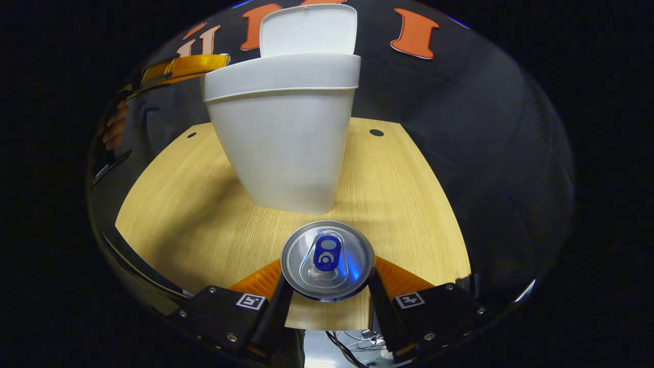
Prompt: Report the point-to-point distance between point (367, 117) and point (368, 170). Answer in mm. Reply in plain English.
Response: The segment joining point (367, 117) and point (368, 170) has a length of 373 millimeters.

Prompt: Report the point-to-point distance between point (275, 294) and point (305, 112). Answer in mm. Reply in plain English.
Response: The segment joining point (275, 294) and point (305, 112) has a length of 182 millimeters.

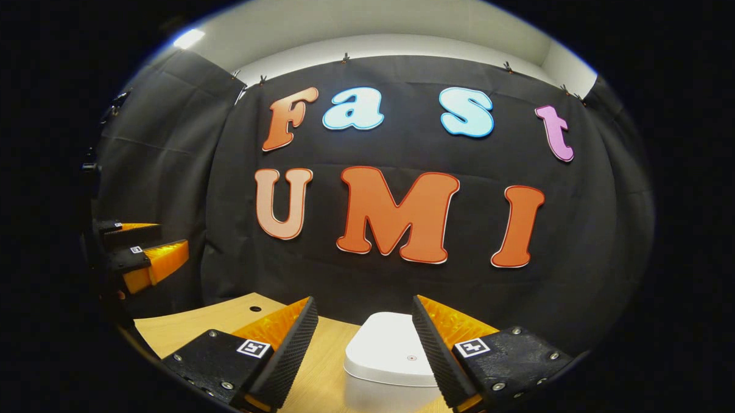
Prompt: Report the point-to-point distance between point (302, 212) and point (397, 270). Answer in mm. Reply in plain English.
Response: The segment joining point (302, 212) and point (397, 270) has a length of 401 millimeters.

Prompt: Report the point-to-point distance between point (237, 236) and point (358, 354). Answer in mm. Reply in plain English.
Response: The segment joining point (237, 236) and point (358, 354) has a length of 795 millimeters.

